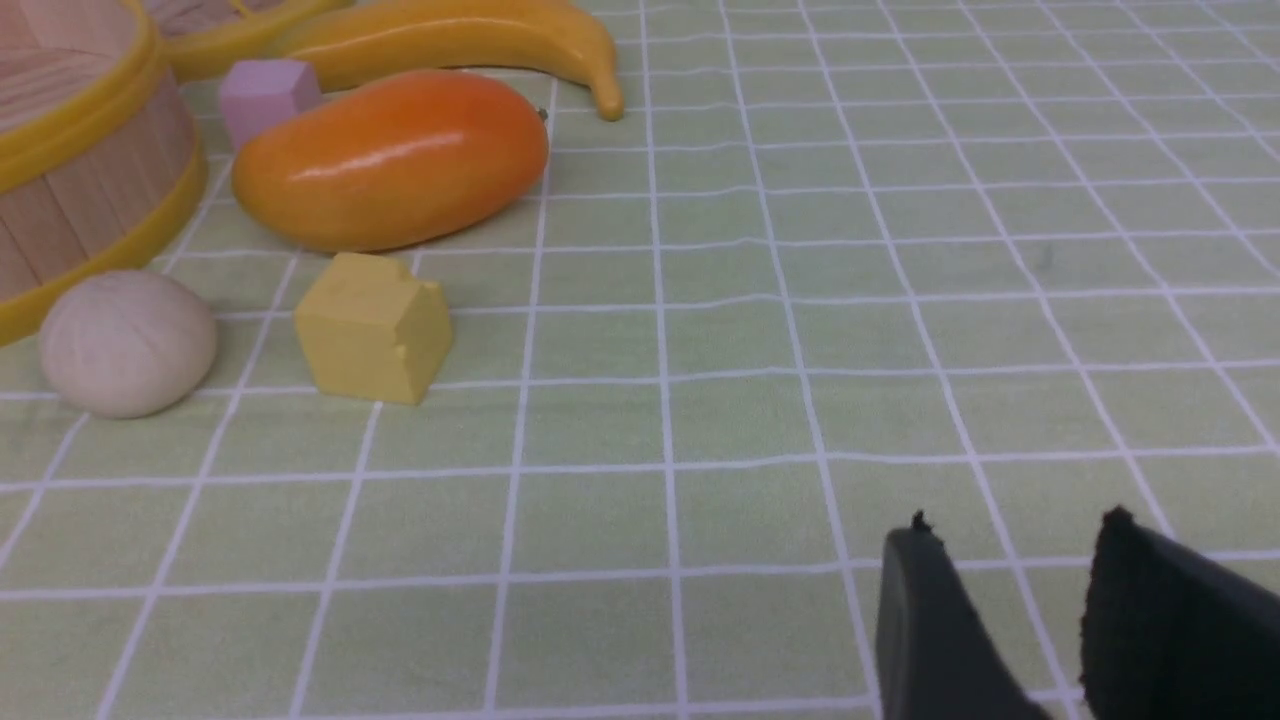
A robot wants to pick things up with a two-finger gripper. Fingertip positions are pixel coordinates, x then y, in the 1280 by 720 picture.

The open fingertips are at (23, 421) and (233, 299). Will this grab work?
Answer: Yes

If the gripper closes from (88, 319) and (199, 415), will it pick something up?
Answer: Yes

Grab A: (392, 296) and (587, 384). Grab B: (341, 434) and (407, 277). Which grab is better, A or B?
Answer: B

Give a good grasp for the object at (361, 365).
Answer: [[287, 327], [489, 370]]

